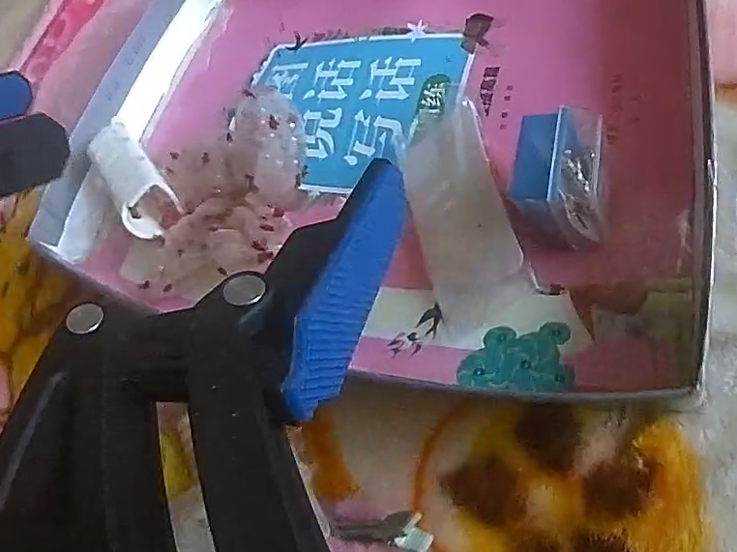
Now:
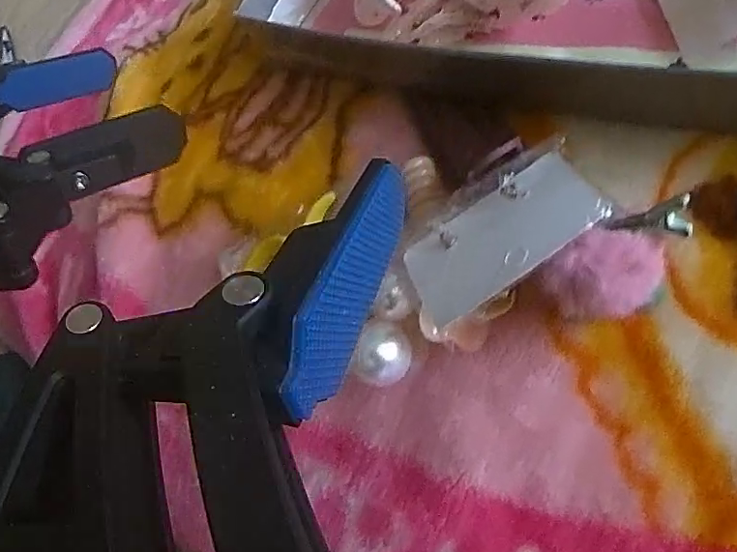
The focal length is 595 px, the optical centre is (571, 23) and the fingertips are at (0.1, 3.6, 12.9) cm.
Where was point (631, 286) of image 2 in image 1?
out of view
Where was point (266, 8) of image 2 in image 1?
[58, 220]
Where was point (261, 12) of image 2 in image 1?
[50, 230]
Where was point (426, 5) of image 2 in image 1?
[180, 234]
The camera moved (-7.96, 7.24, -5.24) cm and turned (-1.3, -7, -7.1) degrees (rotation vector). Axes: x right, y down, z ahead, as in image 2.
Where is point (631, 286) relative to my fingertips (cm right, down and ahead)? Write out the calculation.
In image 1: out of view, so can't triangulate
Depth ≈ 16.3 cm
Right of the camera ≈ 1.8 cm
Down from the camera ≈ 7.8 cm
Offset = (right, down, depth) - fingertips = (1.8, 7.8, 16.3) - (0.1, 3.6, 12.9) = (1.7, 4.2, 3.4) cm
Between the fingers? no
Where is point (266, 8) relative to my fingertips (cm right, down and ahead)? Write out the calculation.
In image 1: (58, 220)
Lens distortion: too large to triangulate
Depth ≈ 28.5 cm
Right of the camera ≈ -16.1 cm
Down from the camera ≈ -0.8 cm
Offset = (right, down, depth) - fingertips = (-16.1, -0.8, 28.5) - (0.1, 3.6, 12.9) = (-16.2, -4.4, 15.6) cm
Between the fingers? no
